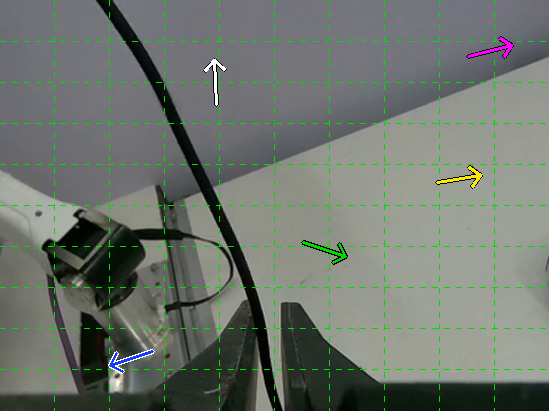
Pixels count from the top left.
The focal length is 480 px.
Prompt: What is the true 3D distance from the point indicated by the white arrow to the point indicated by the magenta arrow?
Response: about 51.0 centimetres

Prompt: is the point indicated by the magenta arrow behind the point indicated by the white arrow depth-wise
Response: yes

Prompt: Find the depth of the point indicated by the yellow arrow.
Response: about 63.2 centimetres

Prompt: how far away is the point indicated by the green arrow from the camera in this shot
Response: about 58.2 centimetres

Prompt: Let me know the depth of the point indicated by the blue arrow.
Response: about 52.5 centimetres

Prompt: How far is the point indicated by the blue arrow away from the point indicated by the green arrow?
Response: about 30.0 centimetres

